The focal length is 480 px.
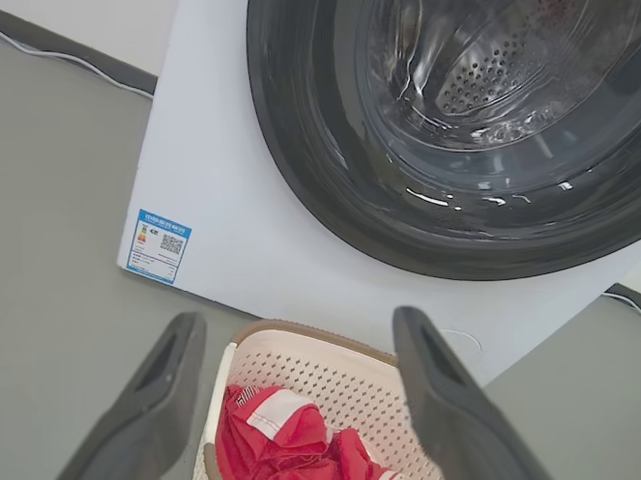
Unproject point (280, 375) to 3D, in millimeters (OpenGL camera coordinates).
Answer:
(-50, -167, -583)

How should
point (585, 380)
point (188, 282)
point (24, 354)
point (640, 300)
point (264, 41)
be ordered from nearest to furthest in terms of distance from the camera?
point (264, 41)
point (24, 354)
point (188, 282)
point (585, 380)
point (640, 300)

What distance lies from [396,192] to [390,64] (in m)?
0.134

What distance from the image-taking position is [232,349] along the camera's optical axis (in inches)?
19.13

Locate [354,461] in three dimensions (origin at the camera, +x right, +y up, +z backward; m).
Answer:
(0.037, -0.246, -0.522)

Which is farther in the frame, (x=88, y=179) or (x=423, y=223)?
(x=88, y=179)

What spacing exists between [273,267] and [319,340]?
125mm

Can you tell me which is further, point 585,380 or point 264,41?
point 585,380

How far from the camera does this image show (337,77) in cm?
46.8

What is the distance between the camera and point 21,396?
1.645 feet

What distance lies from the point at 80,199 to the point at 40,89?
335 mm

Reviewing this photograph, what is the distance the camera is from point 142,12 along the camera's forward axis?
993 mm

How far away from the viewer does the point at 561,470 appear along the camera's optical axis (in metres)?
0.766

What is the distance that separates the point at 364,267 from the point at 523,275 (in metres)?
0.191

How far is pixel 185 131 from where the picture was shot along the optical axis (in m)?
0.515

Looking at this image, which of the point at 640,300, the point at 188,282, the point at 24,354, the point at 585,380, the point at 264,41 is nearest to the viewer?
the point at 264,41

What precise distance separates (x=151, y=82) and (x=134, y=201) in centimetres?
57.8

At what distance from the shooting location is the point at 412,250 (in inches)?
22.04

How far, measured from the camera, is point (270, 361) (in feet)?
1.870

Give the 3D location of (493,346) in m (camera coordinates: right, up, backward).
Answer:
(0.255, -0.157, -0.703)

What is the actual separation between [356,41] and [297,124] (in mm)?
96

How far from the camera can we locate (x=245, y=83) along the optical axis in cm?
47.4

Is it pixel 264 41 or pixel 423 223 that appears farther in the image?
pixel 423 223
